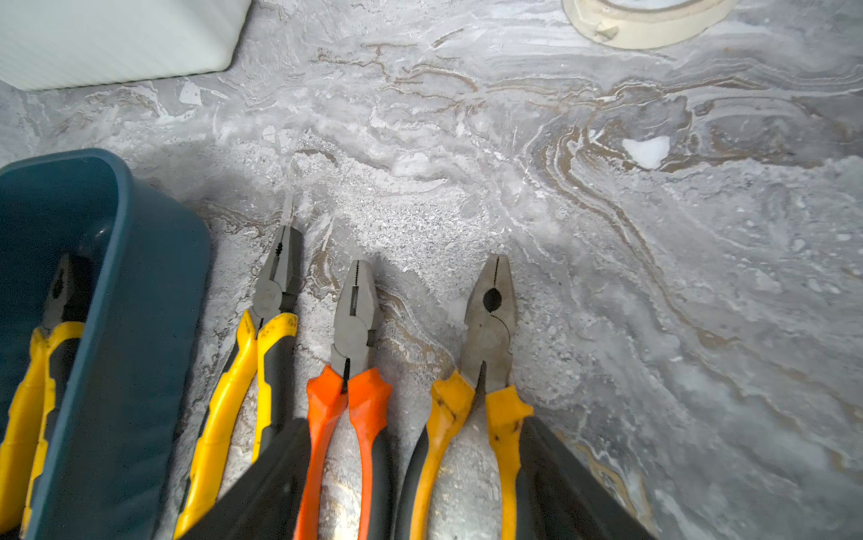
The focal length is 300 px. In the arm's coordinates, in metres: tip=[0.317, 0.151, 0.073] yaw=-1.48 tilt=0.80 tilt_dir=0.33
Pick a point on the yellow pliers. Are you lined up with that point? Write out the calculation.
Yellow pliers: pixel (262, 353)
Where the gripper would land if it went straight down: (442, 416)
Offset right in the image: about -0.103 m
Offset up in the image: about 0.026 m
Image right, in the arm's axes = (cos(yaw), sin(yaw)) = (cos(-1.48), sin(-1.48)) = (0.091, -0.996)
Image up, in the arm's axes = (-sin(yaw), cos(yaw)) = (0.996, 0.091)
Move = offset right * image right + offset up * image up = -0.103 * (0.091, -0.996) + 0.026 * (0.996, 0.091) = (0.017, 0.105) m
Target = tip + move = (0.317, 0.151) + (0.017, 0.105) = (0.334, 0.256) m
Length of the move = sqrt(0.017^2 + 0.105^2) = 0.106 m
Lined up (within 0.02 m)? 0.106 >= 0.02, so no
